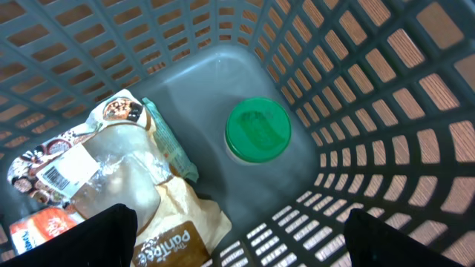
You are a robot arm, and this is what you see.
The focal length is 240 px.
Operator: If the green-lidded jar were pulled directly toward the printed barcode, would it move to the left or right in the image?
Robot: left
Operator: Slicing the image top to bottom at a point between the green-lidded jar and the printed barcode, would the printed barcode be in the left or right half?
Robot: left
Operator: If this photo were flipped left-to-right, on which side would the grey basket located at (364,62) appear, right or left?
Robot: left
